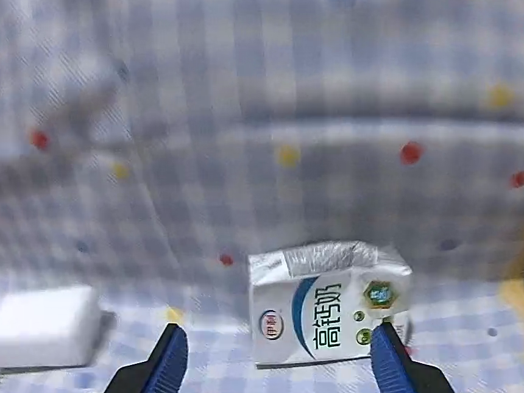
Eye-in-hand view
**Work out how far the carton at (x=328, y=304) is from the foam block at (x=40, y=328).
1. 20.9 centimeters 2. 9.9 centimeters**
1

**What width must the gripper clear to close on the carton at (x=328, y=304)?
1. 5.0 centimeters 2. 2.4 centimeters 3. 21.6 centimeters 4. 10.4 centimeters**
4

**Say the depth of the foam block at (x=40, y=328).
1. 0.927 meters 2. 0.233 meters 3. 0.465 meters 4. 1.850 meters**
2

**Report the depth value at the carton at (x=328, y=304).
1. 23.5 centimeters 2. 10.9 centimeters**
1

